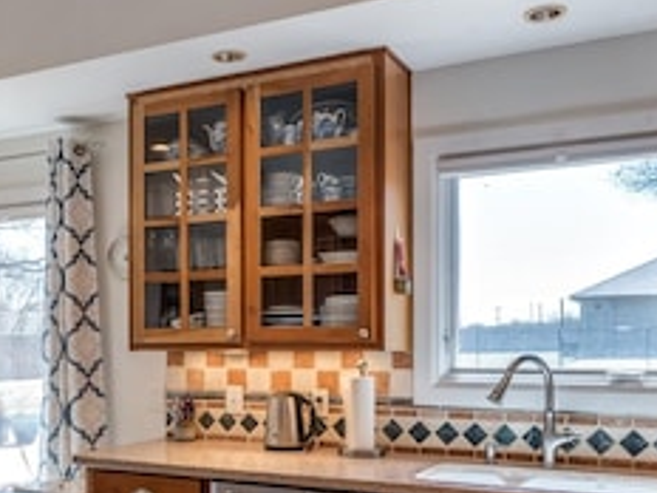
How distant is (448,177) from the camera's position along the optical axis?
3.44 metres

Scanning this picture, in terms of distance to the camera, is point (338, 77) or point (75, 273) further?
point (75, 273)

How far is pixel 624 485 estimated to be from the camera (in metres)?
2.76

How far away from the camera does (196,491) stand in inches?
116

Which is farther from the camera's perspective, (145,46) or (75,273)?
(75,273)

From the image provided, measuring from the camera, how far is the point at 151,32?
303cm

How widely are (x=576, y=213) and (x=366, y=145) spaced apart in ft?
2.61

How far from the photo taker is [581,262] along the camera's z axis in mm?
3284

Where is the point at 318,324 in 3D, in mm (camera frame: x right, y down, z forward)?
(-45, 295, 3236)

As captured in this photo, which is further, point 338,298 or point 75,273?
point 75,273

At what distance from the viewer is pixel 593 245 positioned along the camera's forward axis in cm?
327

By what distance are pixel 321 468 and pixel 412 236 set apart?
99 cm

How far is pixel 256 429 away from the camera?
3607mm

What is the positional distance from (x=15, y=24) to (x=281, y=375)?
1.71 metres

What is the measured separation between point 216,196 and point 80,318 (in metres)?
0.94

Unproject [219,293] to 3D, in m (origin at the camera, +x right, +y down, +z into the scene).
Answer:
(-0.44, 0.19, 3.43)

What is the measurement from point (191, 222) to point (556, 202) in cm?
136

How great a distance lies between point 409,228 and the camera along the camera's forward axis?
134 inches

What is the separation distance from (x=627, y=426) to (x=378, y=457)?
846mm

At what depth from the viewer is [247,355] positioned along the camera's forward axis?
3.64m

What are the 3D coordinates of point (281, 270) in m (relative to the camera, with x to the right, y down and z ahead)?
(-0.19, 0.10, 3.29)
